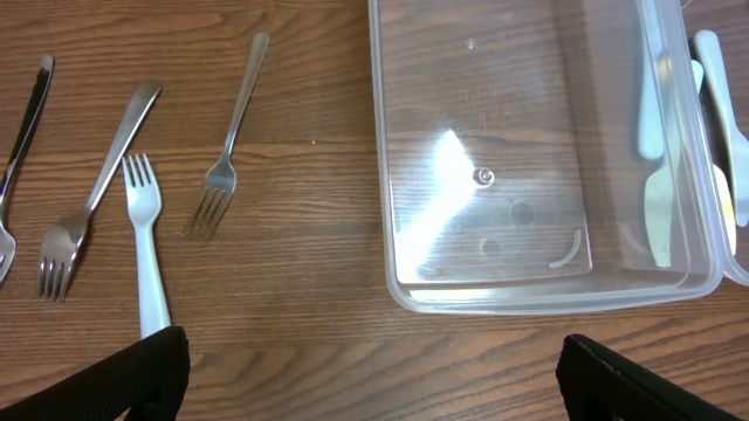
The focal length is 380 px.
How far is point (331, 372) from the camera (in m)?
0.278
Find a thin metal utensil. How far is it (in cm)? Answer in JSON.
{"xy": [219, 186], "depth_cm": 29.9}
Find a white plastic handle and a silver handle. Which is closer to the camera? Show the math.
White plastic handle: pixel (155, 310), depth: about 27.7 cm
Silver handle: pixel (146, 92), depth: about 31.0 cm
Depths: 27.7 < 31.0
Closer to the camera: white plastic handle
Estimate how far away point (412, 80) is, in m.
0.323
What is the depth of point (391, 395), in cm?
27.7
